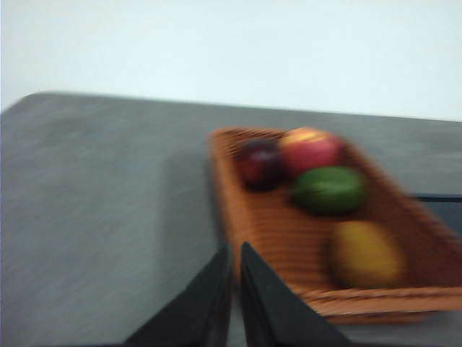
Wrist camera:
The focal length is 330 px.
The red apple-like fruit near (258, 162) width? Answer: 0.054 m
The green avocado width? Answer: 0.053 m
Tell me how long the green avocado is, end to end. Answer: 0.080 m
